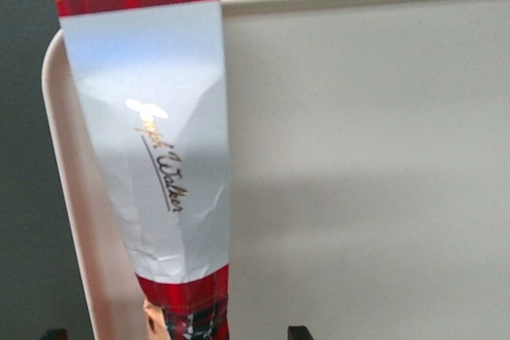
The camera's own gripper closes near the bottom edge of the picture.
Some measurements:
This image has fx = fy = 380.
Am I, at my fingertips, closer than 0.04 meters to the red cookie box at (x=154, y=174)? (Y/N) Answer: N
